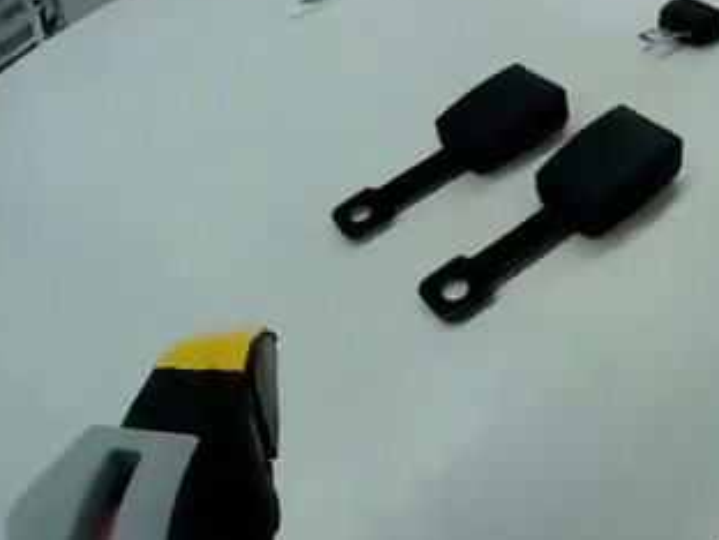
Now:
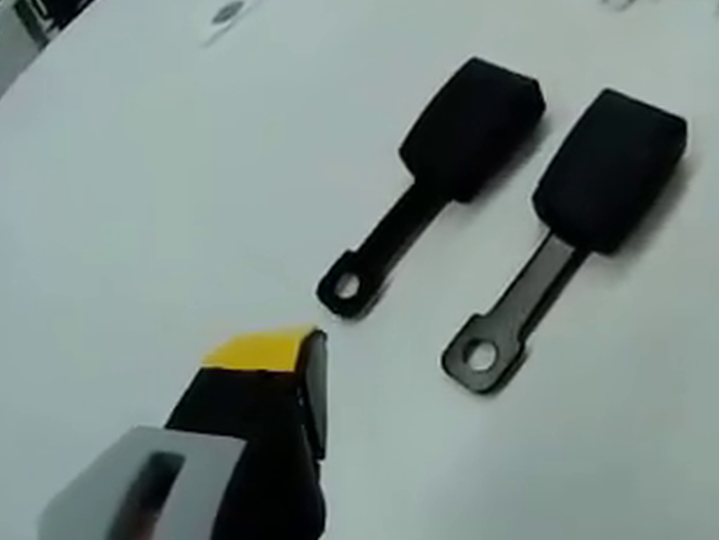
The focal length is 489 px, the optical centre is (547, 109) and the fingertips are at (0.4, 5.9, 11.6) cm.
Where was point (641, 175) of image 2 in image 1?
[634, 177]
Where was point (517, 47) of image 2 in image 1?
[559, 71]
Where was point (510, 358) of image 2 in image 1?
[481, 297]
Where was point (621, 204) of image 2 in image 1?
[611, 197]
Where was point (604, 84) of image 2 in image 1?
[621, 101]
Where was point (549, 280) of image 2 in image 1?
[533, 245]
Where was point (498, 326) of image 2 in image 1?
[477, 270]
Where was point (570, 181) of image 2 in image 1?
[572, 170]
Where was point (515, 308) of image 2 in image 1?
[496, 259]
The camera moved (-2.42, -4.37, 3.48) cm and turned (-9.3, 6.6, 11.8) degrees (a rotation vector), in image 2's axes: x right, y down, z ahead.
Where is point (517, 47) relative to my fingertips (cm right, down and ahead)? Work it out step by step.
Match in image 1: (559, 71)
Lens distortion: small
With the camera's turn undone = (559, 71) rotated by (9.3, -6.6, -11.8) degrees = (486, -6)
Parallax in y = -6 - 47 = -53 px
Pixels from centre = -6 - 109 = -115 px
Depth = (focal length · move down - pixels from centre · move ahead) / parallax = (489 · (-4.37) - (-115) · 3.48) / (-53) = (-2136.93 - (-400.2)) / (-53) = -1736.73 / (-53) = 32.8 cm
Right of the camera = (x - centre x) · depth / focal length = (517 - 547) · 32.8 / 489 = -2.0 cm
Down from the camera = (y - centre y) · depth / focal length = (47 - 109) · 32.8 / 489 = -4.2 cm
Offset = (right, down, depth) - fingertips = (-2.0, -4.2, 32.8) - (0.4, 5.9, 11.6) = (-2.4, -10.1, 21.2) cm
Between the fingers? no
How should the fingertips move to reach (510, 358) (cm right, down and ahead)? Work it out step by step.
Match in image 1: (481, 297)
Lens distortion: too large to triangulate
Depth by eye ≈ 17.8 cm
Right of the camera ≈ -1.5 cm
Down from the camera ≈ 10.0 cm
Offset = (right, down, depth) - fingertips = (-1.5, 10.0, 17.8) - (0.4, 5.9, 11.6) = (-1.9, 4.1, 6.2) cm
Between the fingers? no
